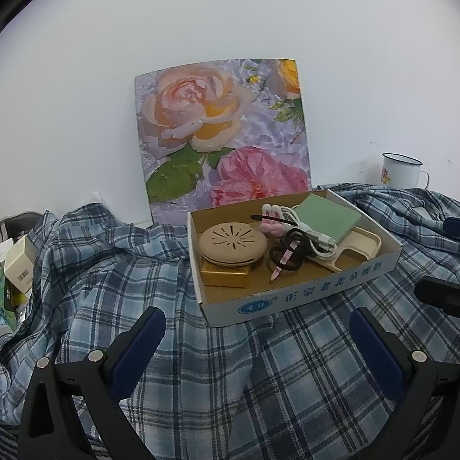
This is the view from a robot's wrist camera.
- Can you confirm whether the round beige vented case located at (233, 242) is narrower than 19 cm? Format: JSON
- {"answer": true}
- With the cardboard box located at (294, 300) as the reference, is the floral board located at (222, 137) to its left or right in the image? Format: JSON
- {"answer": "left"}
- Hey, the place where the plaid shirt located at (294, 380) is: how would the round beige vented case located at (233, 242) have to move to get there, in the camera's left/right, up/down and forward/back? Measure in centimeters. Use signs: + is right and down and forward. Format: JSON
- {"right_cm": 5.8, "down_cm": 11.2, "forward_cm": -10.1}
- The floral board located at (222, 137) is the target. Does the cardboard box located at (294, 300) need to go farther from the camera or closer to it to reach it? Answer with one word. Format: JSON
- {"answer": "farther"}
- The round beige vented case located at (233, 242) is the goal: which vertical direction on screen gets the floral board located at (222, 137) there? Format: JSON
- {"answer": "down"}
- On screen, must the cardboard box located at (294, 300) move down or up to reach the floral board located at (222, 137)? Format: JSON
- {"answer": "up"}
